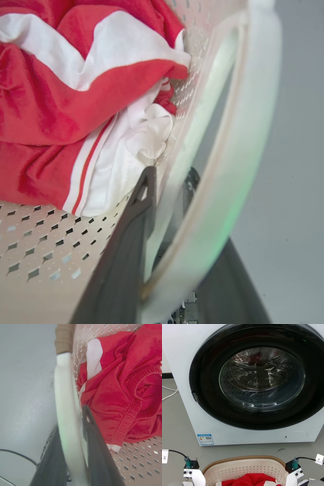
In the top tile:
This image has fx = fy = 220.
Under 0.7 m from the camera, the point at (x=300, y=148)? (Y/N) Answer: Y
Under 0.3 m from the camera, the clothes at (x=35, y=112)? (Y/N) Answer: Y
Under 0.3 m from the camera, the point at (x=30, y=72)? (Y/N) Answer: Y
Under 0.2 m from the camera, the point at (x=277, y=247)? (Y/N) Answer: N
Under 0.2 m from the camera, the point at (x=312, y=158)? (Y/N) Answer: N
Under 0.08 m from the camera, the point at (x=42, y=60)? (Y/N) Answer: N
